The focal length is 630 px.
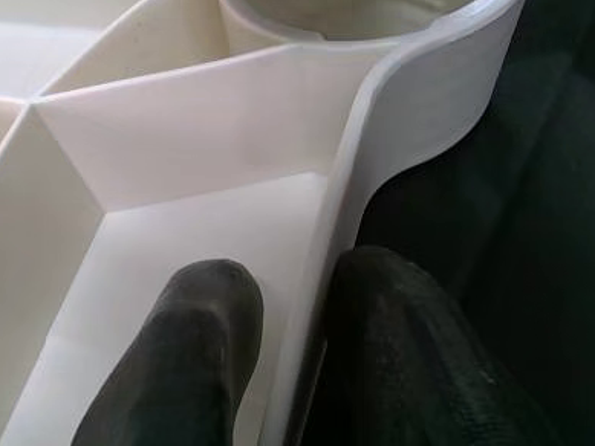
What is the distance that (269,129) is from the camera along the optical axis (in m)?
0.128

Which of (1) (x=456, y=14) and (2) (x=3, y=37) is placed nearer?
(1) (x=456, y=14)

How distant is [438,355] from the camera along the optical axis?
0.067 meters

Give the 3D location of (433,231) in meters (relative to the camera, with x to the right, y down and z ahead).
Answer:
(0.028, 0.002, 0.135)

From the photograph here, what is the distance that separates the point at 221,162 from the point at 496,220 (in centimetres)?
5.9

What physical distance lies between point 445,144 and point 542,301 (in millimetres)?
37

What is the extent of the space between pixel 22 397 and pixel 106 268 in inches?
1.28

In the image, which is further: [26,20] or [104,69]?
[26,20]

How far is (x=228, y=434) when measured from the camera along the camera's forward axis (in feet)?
0.207

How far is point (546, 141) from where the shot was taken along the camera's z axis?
5.68 inches

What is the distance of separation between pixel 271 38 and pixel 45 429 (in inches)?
3.40

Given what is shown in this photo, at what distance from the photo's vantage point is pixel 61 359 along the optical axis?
0.127 meters

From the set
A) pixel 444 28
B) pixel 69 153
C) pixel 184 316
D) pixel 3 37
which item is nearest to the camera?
pixel 184 316

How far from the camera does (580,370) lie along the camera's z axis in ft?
0.378

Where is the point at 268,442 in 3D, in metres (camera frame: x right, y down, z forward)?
(-0.004, 0.027, 0.077)

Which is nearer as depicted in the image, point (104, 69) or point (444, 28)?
point (444, 28)

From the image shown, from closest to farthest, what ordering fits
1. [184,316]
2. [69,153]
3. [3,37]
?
[184,316]
[69,153]
[3,37]

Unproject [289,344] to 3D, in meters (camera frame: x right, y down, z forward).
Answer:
(-0.001, 0.016, 0.083)

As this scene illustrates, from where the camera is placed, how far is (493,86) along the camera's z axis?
0.139m

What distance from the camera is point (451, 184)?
0.462 ft

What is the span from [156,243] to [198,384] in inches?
3.13

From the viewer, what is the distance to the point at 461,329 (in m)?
0.071

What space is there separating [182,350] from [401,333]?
0.024m
